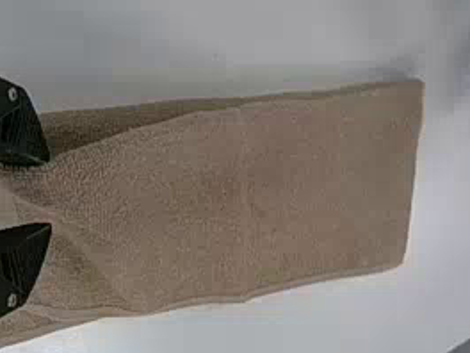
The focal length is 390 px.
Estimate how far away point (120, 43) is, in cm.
26.1
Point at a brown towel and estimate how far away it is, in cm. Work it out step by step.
Location: (230, 200)
Edges: (154, 105), (197, 301)
Size in pixels = sqrt((197 - 154)^2 + (301 - 105)^2) = 201 px
Physical size: about 16.1 cm
Distance from the camera = focal length * physical size / size in pixels = 390 * 16.1 / 201 = 31.2 cm
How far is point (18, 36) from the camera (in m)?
0.24
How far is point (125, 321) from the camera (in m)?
0.33
